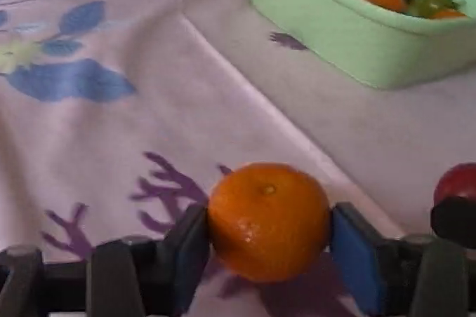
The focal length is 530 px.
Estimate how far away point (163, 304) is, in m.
0.099
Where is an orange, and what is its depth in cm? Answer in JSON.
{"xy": [270, 214], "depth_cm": 13.5}
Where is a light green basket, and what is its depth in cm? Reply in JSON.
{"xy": [379, 47], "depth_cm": 27.2}
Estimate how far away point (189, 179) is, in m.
0.206
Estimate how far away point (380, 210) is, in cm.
20.8
